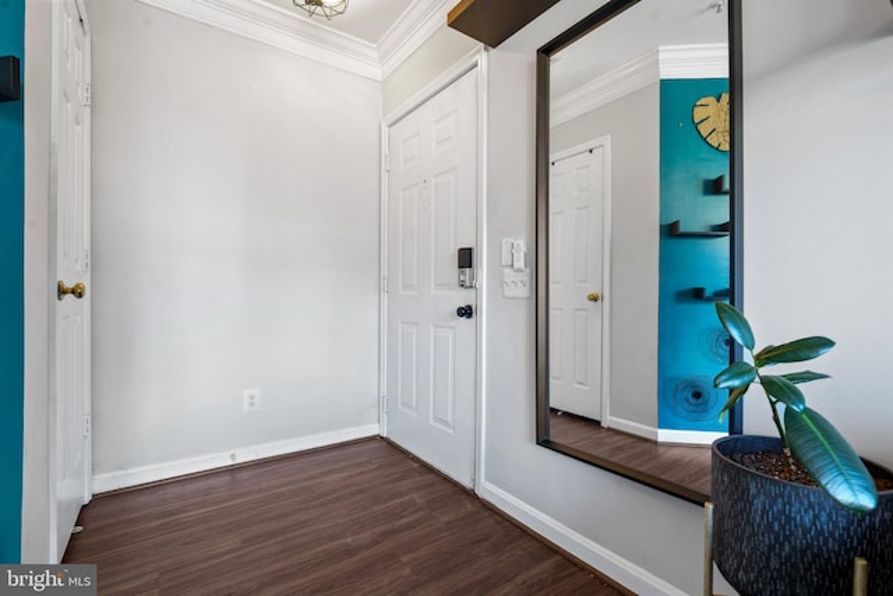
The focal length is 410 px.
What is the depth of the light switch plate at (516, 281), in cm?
184.7
